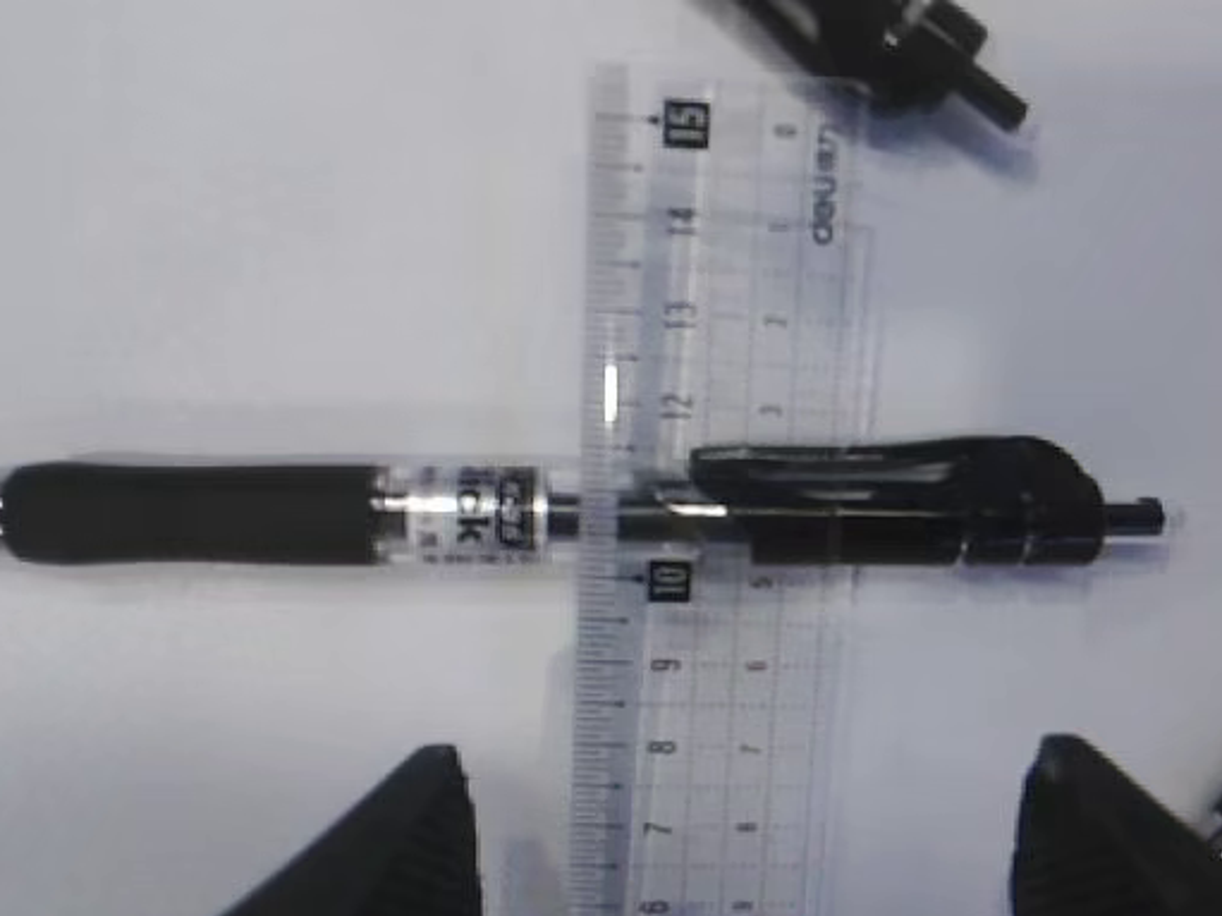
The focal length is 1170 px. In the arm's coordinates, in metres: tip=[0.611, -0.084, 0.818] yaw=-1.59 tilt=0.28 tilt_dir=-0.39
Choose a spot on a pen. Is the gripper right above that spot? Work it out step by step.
Pen: at (943, 501)
Spot straight below the gripper: (720, 714)
Offset right in the picture ≈ 0.026 m
Offset up in the picture ≈ 0.025 m
Picture right, in the arm's axes = (cos(yaw), sin(yaw)) = (cos(-1.59), sin(-1.59)) = (-0.019, -1.000)
Picture up, in the arm's axes = (-sin(yaw), cos(yaw)) = (1.000, -0.019)
Move = offset right · picture right + offset up · picture up = 0.026 · (-0.019, -1.000) + 0.025 · (1.000, -0.019) = (0.025, -0.026) m
New position = tip + move = (0.611, -0.084) + (0.025, -0.026) = (0.636, -0.110) m
Length of the move = √(0.025² + (-0.026)²) = 0.036 m
Lined up (within 0.02 m)? 0.036 ≥ 0.02, so no
